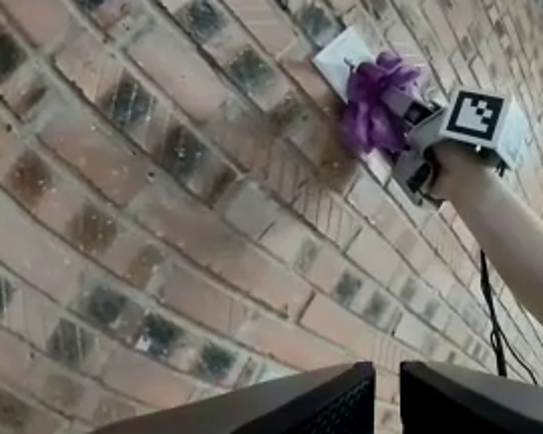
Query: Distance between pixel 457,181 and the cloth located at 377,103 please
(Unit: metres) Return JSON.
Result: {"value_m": 0.166}
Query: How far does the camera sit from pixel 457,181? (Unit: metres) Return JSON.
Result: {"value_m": 0.286}
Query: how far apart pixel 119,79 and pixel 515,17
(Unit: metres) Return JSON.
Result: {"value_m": 0.956}
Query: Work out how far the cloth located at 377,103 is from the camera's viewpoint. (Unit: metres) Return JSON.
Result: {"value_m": 0.383}
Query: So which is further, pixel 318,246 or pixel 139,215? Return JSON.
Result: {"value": "pixel 318,246"}
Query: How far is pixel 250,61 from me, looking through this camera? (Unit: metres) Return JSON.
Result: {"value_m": 0.345}
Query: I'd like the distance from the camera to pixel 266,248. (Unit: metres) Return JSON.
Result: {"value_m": 0.391}
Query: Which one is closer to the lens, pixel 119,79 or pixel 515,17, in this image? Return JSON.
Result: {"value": "pixel 119,79"}
